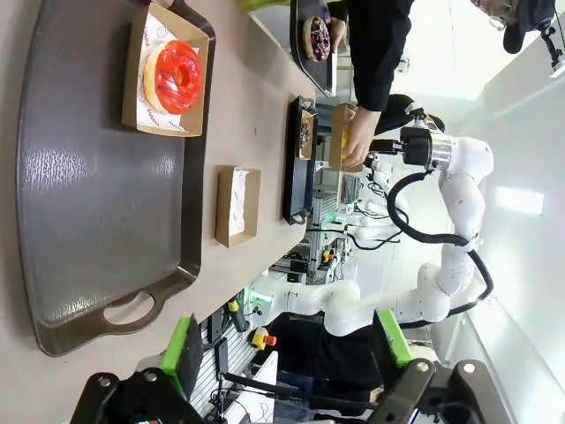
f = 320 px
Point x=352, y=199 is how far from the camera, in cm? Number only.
299.5
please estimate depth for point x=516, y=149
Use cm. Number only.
263.8
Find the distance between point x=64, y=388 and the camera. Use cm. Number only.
24.8
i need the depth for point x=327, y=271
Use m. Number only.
2.873
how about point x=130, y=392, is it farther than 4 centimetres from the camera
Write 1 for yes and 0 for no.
1
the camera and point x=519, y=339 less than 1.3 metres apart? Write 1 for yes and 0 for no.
0
